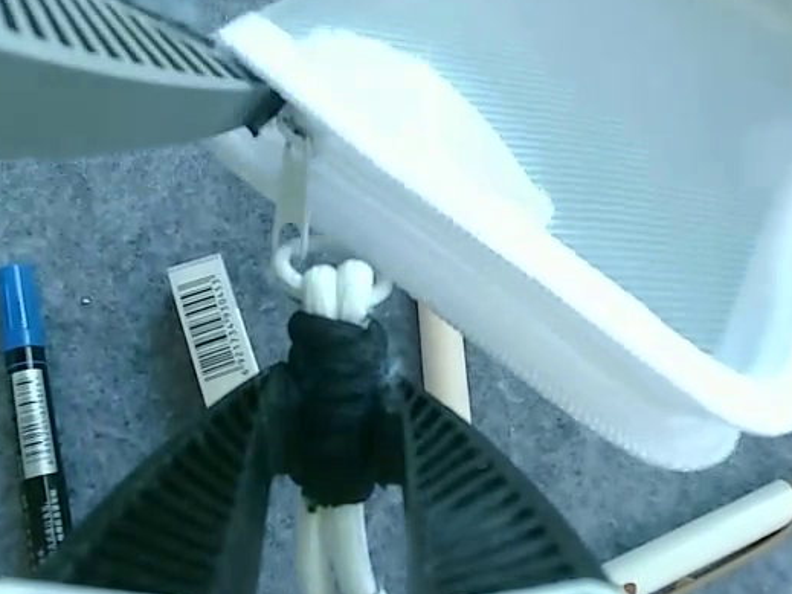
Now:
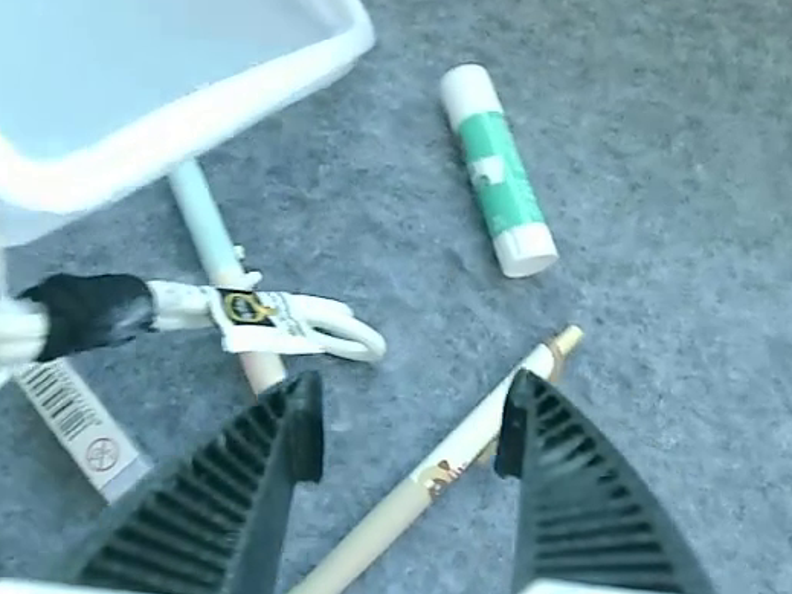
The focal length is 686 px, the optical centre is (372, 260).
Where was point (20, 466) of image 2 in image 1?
[134, 385]
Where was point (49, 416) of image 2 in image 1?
[194, 343]
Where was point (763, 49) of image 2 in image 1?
out of view
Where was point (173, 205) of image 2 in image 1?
hidden
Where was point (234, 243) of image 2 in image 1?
hidden
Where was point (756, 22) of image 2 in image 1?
out of view
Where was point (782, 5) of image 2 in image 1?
out of view
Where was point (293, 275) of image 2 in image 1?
hidden
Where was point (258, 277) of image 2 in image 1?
hidden
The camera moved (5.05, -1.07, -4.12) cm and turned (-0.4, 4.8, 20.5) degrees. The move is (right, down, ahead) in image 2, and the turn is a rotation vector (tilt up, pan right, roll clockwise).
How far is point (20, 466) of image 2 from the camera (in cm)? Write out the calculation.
In image 1: (134, 385)
Lens distortion: small
Corrected for the turn = (134, 385) rotated by (0.4, -4.8, -20.5) degrees = (130, 472)
Parallax in x = 130 - 20 = 110 px
Pixels from centre = 130 - 372 = -242 px
Depth = (focal length * move right - pixels from centre * move ahead) / parallax = (686 * 5.05 - (-242) * (-4.12)) / 110 = (3464.3 - 997.04) / 110 = 2467.26 / 110 = 22.4 cm
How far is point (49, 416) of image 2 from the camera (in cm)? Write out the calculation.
In image 1: (194, 343)
Lens distortion: small
Corrected for the turn = (194, 343) rotated by (0.4, -4.8, -20.5) degrees = (174, 409)
Parallax in x = 174 - 49 = 125 px
Pixels from centre = 174 - 372 = -198 px
Depth = (focal length * move right - pixels from centre * move ahead) / parallax = (686 * 5.05 - (-198) * (-4.12)) / 125 = (3464.3 - 815.76) / 125 = 2648.54 / 125 = 21.2 cm
